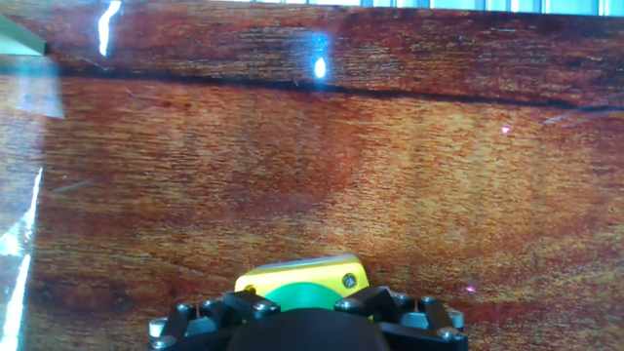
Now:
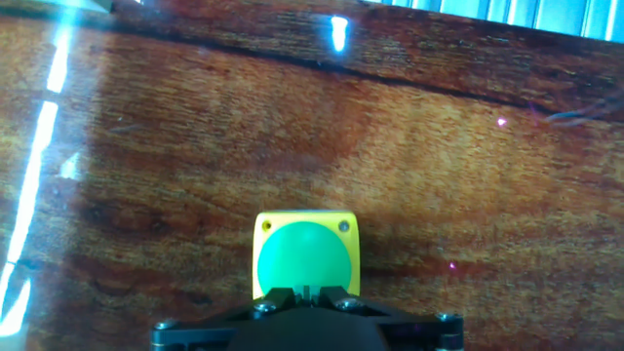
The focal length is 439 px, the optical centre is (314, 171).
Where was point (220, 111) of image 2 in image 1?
[185, 153]
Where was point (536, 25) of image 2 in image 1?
[546, 9]
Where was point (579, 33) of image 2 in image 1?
[597, 12]
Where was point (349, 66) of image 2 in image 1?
[332, 83]
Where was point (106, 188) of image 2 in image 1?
[56, 262]
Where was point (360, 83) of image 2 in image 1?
[347, 100]
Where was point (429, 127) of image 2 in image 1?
[437, 142]
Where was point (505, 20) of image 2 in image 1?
[508, 8]
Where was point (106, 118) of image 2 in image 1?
[49, 178]
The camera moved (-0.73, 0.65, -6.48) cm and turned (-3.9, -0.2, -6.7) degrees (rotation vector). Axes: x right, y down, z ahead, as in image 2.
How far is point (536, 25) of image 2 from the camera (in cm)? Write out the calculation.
Same point in image 1: (546, 9)
Lens distortion: small
Corrected for the turn = (546, 9) rotated by (3.9, 0.2, 6.7) degrees = (574, 3)
Shift in x = 574 - 536 = 38 px
Pixels from centre = 574 - 314 = 260 px
Depth = (focal length · move right - pixels from centre · move ahead) / shift = (439 · (-0.73) - 260 · (-6.48)) / 38 = (-320.47 - (-1684.8)) / 38 = 1364.33 / 38 = 35.9 cm
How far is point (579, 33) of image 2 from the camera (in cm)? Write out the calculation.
Same point in image 1: (597, 12)
Lens distortion: small
Corrected for the turn = (597, 12) rotated by (3.9, 0.2, 6.7) degrees = (625, 13)
Shift in x = 625 - 579 = 46 px
Pixels from centre = 625 - 314 = 311 px
Depth = (focal length · move right - pixels from centre · move ahead) / shift = (439 · (-0.73) - 311 · (-6.48)) / 46 = (-320.47 - (-2015.28)) / 46 = 1694.81 / 46 = 36.8 cm
